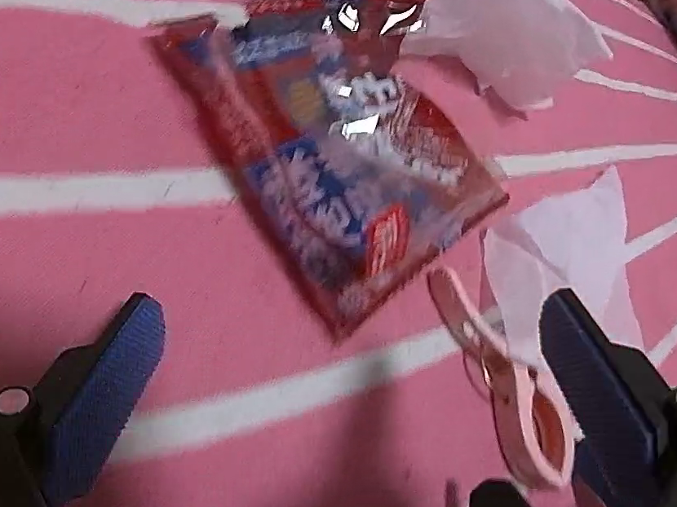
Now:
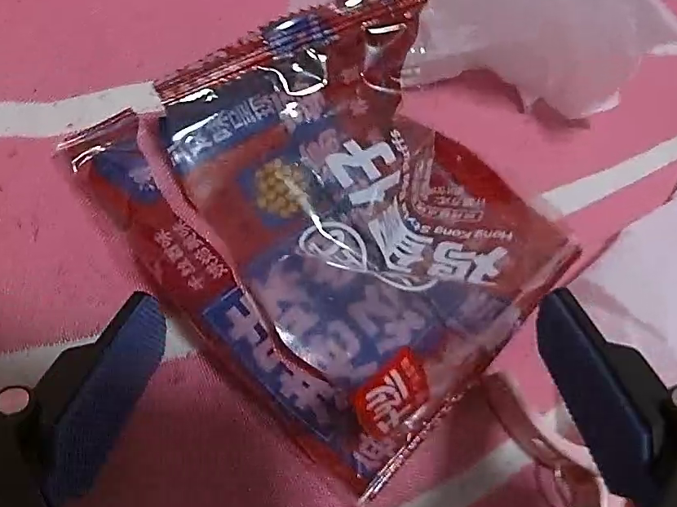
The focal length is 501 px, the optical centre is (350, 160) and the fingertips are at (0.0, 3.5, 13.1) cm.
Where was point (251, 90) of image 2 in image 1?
[298, 26]
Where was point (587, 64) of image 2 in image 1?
[534, 69]
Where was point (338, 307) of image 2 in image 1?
[338, 189]
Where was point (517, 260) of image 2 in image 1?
[465, 188]
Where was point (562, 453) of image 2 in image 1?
[490, 344]
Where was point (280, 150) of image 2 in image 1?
[308, 73]
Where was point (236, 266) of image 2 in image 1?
[271, 145]
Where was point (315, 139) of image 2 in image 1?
[332, 74]
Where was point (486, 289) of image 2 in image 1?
[440, 206]
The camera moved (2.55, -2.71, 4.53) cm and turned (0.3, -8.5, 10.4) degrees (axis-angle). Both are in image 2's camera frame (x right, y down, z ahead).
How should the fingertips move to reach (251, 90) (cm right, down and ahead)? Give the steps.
Match in image 1: (298, 26)
Lens distortion: small
With the camera's turn undone = (298, 26) rotated by (-0.3, 8.5, -10.4) degrees = (349, 35)
Shift in x = 349 - 251 = 98 px
Pixels from centre = 349 - 350 = -1 px
Depth = (focal length × move right - pixels from centre × move ahead) / shift = (501 × 2.55 - (-1) × 4.53) / 98 = (1277.55 - (-4.53)) / 98 = 1282.08 / 98 = 13.1 cm
Right of the camera = (x - centre x) × depth / focal length = (251 - 350) × 13.1 / 501 = -2.6 cm
Down from the camera = (y - centre y) × depth / focal length = (90 - 160) × 13.1 / 501 = -1.8 cm
Offset = (right, down, depth) - fingertips = (-2.6, -1.8, 13.1) - (0.0, 3.5, 13.1) = (-2.6, -5.3, 0.0) cm
Between the fingers? no
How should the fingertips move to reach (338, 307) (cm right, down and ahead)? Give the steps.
Match in image 1: (338, 189)
Lens distortion: small
With the camera's turn undone = (338, 189) rotated by (-0.3, 8.5, -10.4) degrees = (418, 187)
Shift in y = 187 - 307 = -120 px
Pixels from centre = 187 - 160 = 27 px
Depth = (focal length × move down - pixels from centre × move ahead) / shift = (501 × (-2.71) - 27 × 4.53) / (-120) = (-1357.71 - 122.31) / (-120) = -1480.02 / (-120) = 12.3 cm
Right of the camera = (x - centre x) × depth / focal length = (338 - 350) × 12.3 / 501 = -0.3 cm
Down from the camera = (y - centre y) × depth / focal length = (307 - 160) × 12.3 / 501 = 3.6 cm
Offset = (right, down, depth) - fingertips = (-0.3, 3.6, 12.3) - (0.0, 3.5, 13.1) = (-0.3, 0.1, -0.8) cm
Between the fingers? yes
